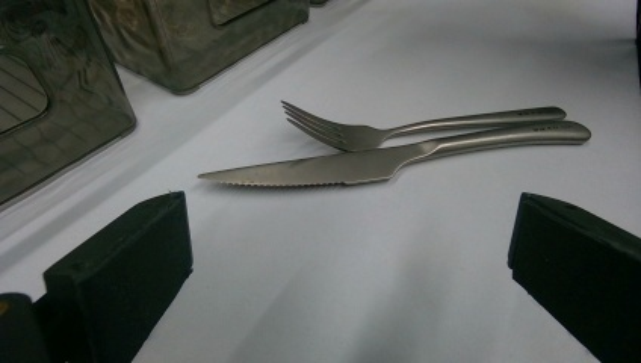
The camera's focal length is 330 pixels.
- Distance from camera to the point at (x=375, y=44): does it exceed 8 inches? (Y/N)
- Y
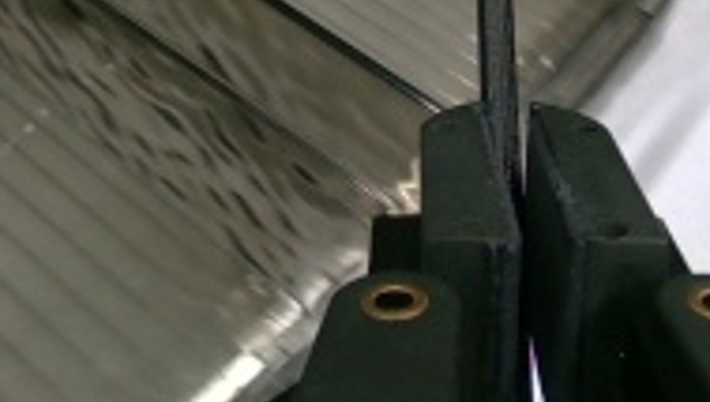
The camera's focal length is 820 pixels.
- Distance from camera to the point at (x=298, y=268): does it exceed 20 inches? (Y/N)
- N
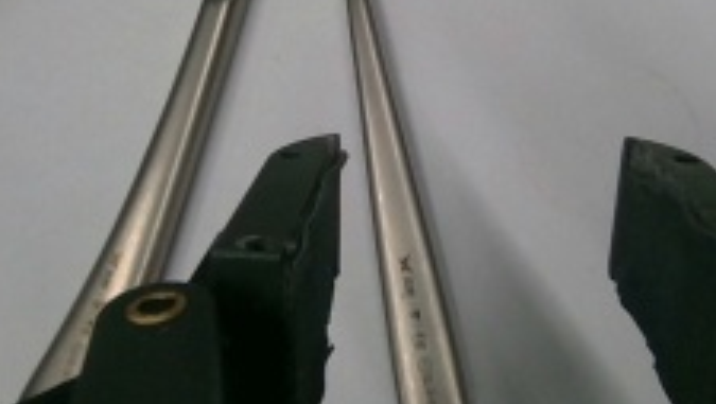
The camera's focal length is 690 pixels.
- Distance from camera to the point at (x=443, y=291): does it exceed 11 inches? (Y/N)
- N
